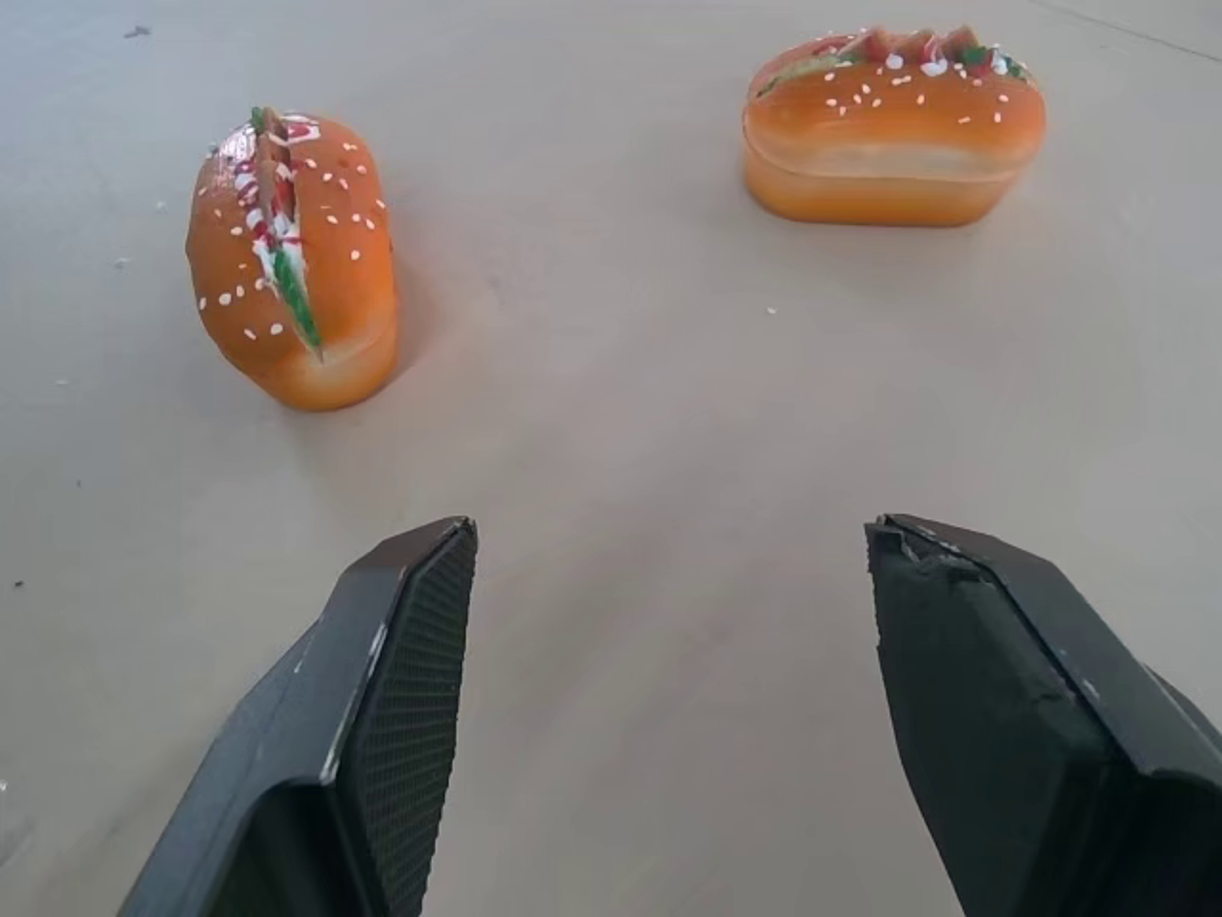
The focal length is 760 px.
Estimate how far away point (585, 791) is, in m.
0.112
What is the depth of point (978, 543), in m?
0.079
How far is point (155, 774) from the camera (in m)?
0.137
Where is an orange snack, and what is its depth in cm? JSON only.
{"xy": [871, 125], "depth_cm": 20.0}
